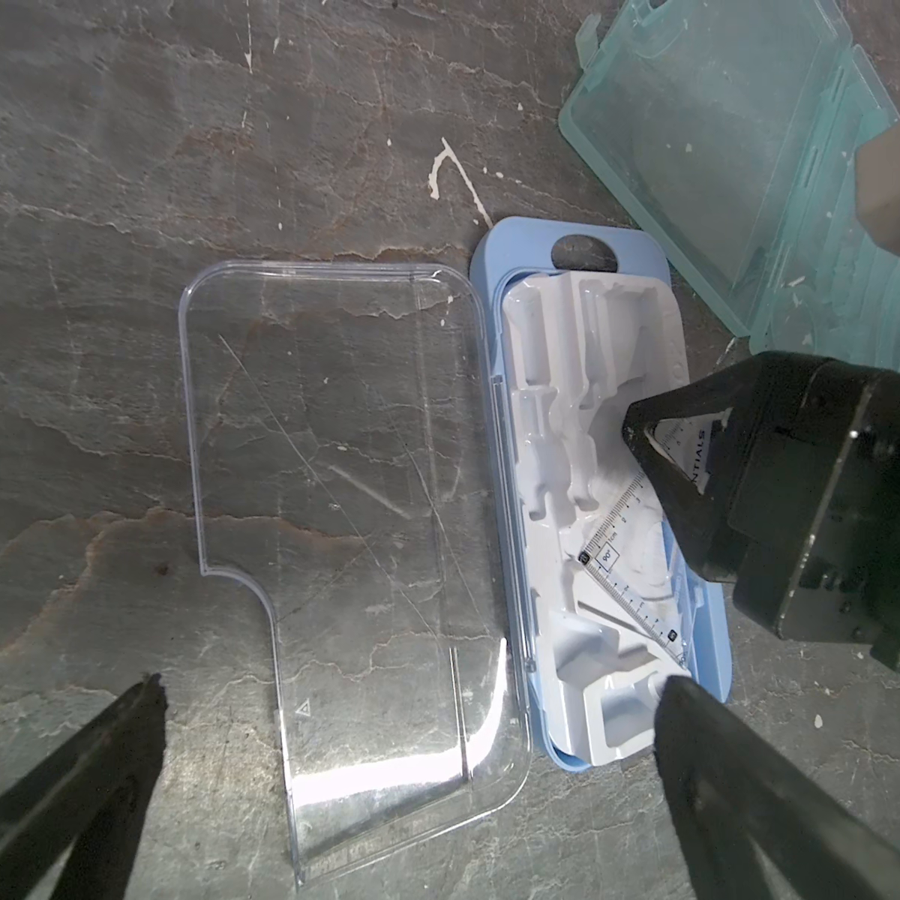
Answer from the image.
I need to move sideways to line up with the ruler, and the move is 0.079 m right.
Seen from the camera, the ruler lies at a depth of 0.200 m.
